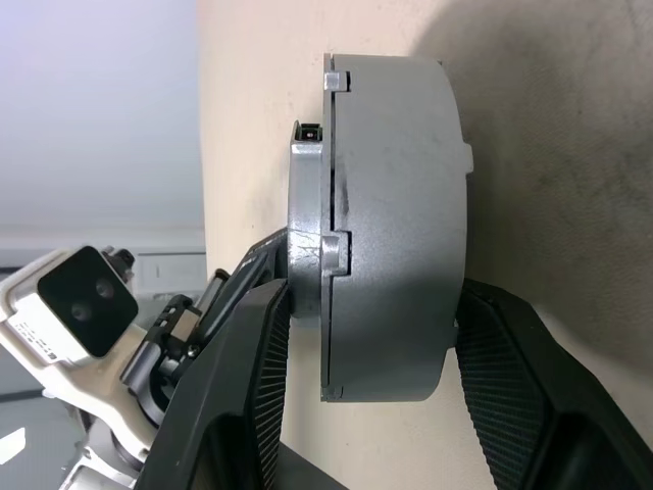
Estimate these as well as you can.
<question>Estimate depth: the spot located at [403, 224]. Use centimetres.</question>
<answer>7.9</answer>
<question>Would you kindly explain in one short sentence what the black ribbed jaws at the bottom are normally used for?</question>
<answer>They are normally used for gripping and holding objects.</answer>
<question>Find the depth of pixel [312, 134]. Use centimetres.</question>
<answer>10.5</answer>
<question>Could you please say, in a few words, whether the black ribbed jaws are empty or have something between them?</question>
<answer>Something is between them</answer>
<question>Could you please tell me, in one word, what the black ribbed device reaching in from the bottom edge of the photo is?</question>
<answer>Gripper</answer>
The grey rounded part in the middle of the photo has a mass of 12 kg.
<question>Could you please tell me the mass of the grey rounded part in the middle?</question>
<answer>12 kg</answer>
